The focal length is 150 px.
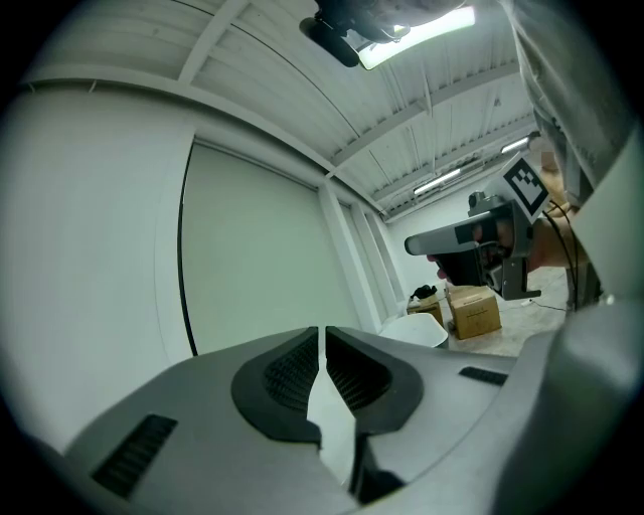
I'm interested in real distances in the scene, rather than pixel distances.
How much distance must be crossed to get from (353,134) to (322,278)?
6.007 ft

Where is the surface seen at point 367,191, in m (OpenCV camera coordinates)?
(1.020, -1.442, 3.222)

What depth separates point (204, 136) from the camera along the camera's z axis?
81.2 cm

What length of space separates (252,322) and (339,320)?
0.898 meters

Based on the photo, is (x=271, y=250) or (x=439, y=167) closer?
(x=271, y=250)

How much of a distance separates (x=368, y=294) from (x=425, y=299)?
3.953ft

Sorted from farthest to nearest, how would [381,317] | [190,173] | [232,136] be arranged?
[381,317], [232,136], [190,173]

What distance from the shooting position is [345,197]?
2616 mm

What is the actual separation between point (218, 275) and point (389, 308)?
2.647 metres

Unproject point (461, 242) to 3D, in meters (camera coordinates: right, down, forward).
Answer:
(0.145, -0.013, 0.126)

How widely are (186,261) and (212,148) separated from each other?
0.954m

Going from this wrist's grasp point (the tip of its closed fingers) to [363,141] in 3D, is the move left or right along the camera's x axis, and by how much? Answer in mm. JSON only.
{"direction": "right", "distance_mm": 522}

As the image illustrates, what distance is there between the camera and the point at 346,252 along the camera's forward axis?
6.016 ft

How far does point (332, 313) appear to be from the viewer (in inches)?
54.59

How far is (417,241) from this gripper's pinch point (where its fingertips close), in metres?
0.130

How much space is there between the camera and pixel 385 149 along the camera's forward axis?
80.39 inches

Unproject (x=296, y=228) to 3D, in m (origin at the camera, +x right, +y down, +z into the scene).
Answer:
(-0.250, -0.252, 1.422)

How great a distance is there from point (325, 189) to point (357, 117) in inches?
39.42

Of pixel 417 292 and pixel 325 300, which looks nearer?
pixel 325 300

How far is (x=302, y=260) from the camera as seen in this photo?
4.378 feet

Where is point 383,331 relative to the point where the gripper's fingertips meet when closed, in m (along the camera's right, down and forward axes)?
(0.742, 0.884, 1.569)

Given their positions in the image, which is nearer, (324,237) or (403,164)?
(324,237)

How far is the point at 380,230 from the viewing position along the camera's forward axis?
11.626ft

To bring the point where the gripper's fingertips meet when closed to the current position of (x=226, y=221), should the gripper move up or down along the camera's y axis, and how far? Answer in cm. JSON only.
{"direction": "up", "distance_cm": 27.0}

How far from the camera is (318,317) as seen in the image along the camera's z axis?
1.227 metres

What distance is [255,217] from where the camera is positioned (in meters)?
1.076

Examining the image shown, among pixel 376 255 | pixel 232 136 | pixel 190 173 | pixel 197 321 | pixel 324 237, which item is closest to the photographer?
pixel 197 321
